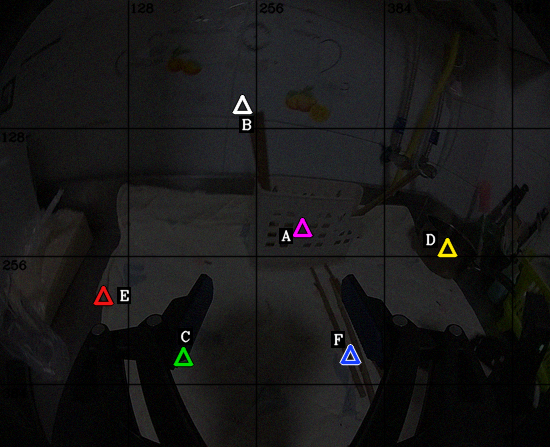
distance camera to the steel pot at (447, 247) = 365 millimetres.
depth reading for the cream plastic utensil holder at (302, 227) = 319 millimetres.
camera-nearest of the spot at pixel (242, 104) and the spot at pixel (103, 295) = The spot at pixel (103, 295).
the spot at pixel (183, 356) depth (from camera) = 65 millimetres.
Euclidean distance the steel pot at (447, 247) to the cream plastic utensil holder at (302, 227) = 356 millimetres.
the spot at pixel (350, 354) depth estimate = 230 millimetres.
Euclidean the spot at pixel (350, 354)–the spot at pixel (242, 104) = 436 millimetres.
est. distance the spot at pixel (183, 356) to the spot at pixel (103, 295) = 261 millimetres.
